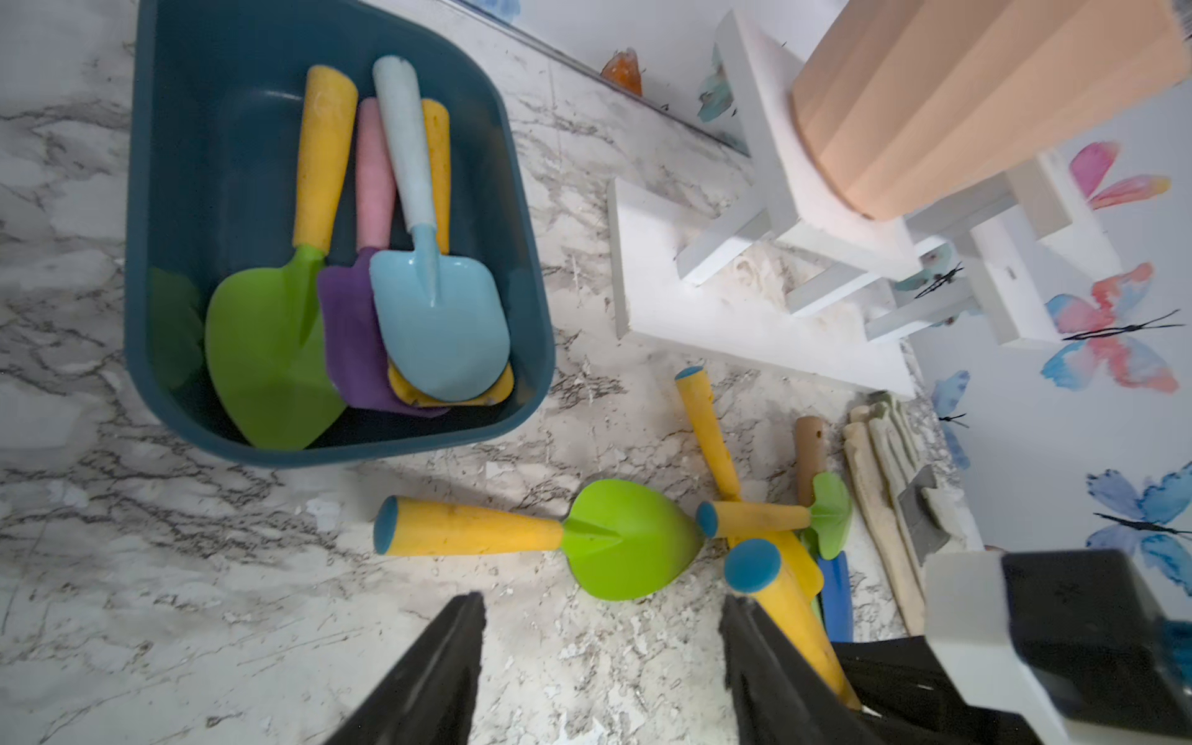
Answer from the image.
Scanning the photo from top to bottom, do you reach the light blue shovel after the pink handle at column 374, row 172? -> Yes.
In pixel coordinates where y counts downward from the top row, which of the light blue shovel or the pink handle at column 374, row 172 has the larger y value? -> The light blue shovel.
